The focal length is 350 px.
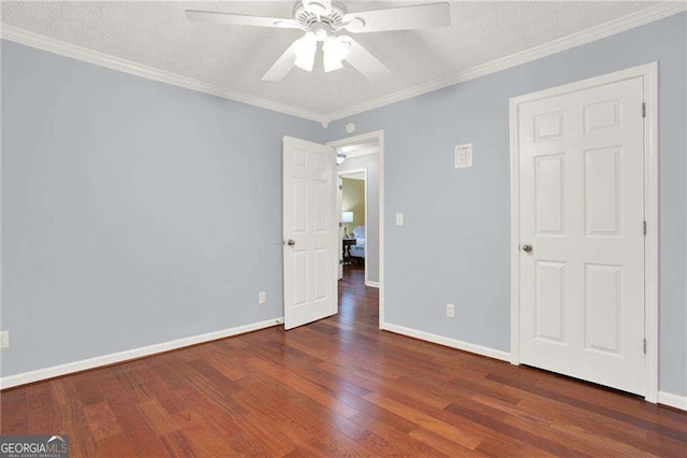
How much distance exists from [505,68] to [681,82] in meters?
1.10

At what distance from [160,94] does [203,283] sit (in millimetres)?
1723

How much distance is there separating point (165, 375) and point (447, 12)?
293cm

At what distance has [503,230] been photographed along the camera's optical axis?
2838 millimetres

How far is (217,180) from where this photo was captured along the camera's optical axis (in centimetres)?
341

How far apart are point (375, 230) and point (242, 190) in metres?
3.08

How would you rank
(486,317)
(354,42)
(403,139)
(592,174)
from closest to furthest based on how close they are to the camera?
1. (354,42)
2. (592,174)
3. (486,317)
4. (403,139)

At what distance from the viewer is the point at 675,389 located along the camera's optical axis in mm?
2111

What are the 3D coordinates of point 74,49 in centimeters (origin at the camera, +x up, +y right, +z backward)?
(131, -198, -258)

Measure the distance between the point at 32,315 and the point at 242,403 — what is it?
1645mm

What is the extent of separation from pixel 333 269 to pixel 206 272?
1487 millimetres

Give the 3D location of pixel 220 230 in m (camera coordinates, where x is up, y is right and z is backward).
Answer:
(-0.02, -1.20, -3.43)

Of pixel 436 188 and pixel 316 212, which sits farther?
pixel 316 212

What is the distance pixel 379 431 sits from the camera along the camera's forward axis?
1899mm

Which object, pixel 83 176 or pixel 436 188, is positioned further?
pixel 436 188

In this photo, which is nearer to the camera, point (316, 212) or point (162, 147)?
point (162, 147)

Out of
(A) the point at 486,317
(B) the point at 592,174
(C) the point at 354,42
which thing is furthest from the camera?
(A) the point at 486,317

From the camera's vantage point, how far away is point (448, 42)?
253cm

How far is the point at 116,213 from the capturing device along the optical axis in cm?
281

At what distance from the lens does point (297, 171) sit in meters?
3.85

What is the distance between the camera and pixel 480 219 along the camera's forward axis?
2.98m

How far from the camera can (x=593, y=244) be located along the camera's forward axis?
7.89 feet

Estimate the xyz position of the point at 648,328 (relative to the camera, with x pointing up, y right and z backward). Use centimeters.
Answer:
(-62, 191, -219)
